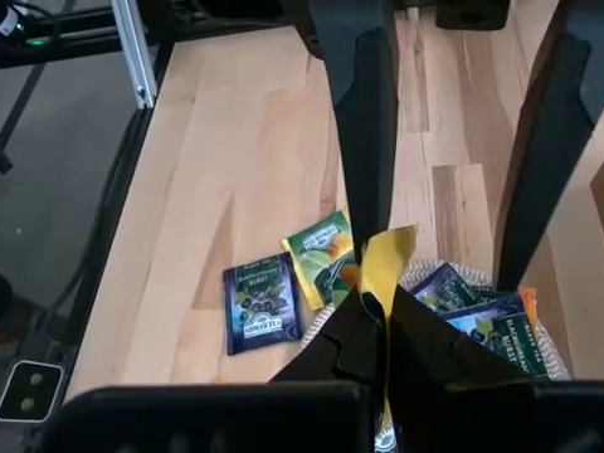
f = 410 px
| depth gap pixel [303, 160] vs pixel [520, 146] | 323mm |
